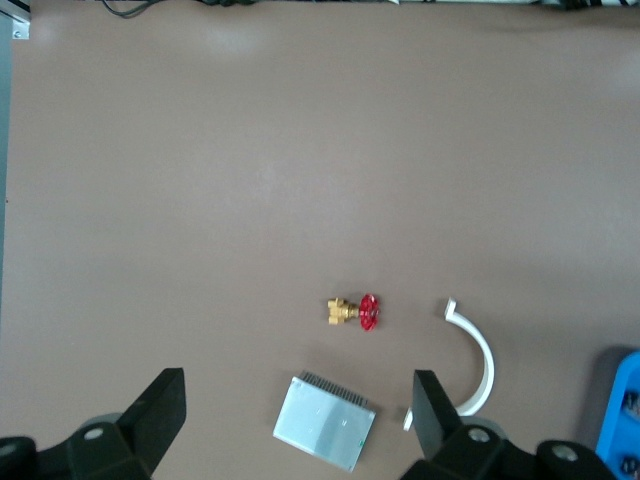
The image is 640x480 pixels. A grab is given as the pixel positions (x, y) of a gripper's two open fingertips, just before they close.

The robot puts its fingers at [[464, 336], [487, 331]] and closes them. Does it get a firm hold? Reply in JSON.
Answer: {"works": true}

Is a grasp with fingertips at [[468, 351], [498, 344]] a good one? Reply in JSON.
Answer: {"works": true}

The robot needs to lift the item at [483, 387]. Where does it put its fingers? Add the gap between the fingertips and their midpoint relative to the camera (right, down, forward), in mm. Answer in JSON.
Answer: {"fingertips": [[474, 353], [496, 350]], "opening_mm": 30, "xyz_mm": [229, 153, 545]}

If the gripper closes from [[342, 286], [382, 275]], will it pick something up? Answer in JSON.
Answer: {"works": false, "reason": "misses"}

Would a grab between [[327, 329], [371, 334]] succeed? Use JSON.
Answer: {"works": false, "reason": "slips"}

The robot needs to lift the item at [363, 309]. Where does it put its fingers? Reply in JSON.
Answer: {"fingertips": [[353, 311], [386, 310]]}

